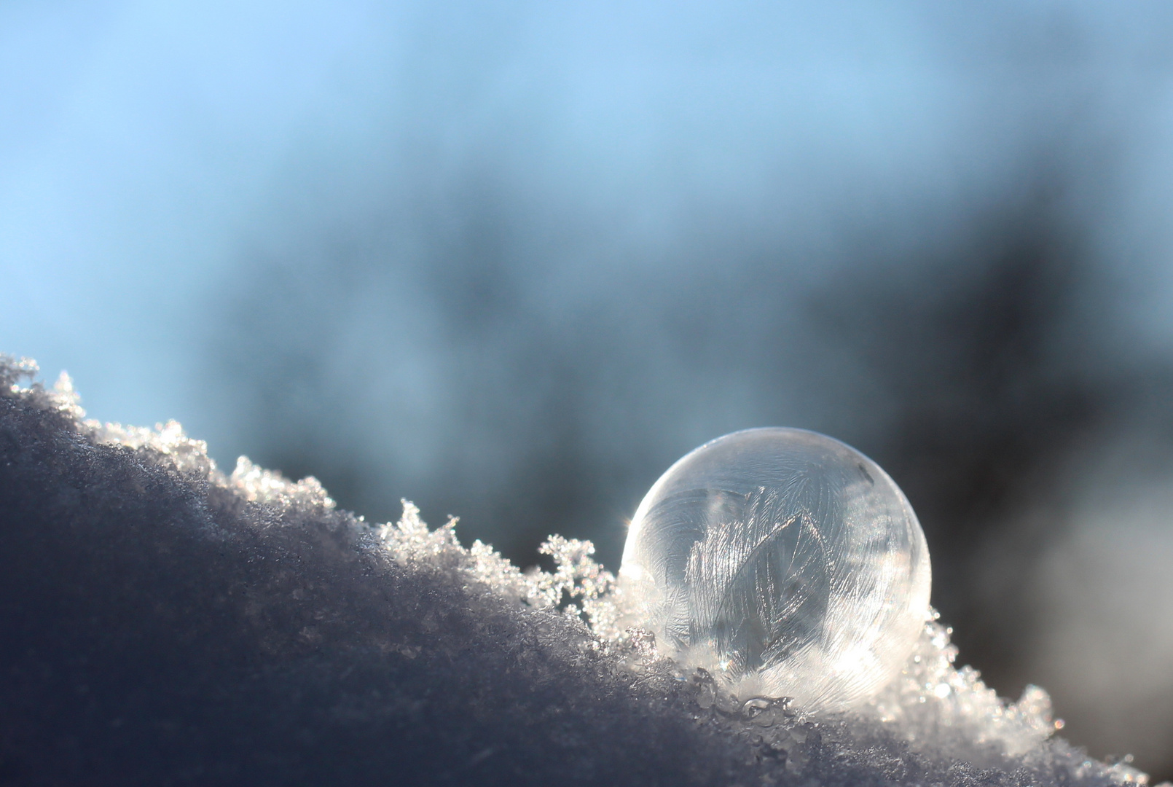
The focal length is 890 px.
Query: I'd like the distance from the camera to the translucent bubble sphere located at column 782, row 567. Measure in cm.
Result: 9.6 cm
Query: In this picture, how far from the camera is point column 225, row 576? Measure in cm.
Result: 8.6 cm
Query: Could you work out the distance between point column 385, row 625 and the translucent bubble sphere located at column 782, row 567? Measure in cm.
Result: 4.2 cm
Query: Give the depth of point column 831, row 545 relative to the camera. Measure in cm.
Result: 9.7 cm
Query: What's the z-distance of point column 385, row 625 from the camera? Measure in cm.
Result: 8.9 cm
